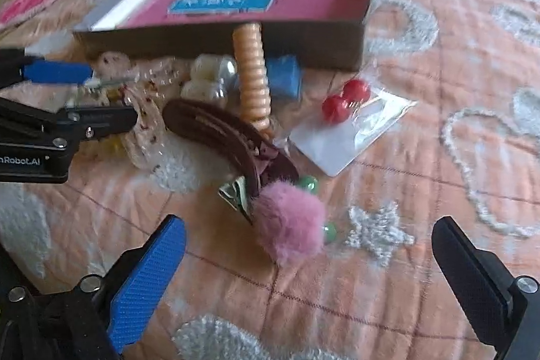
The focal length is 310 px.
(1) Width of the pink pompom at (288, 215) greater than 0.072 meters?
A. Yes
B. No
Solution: B. No
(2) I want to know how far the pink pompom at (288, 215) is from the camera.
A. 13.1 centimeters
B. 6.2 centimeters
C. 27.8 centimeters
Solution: A. 13.1 centimeters
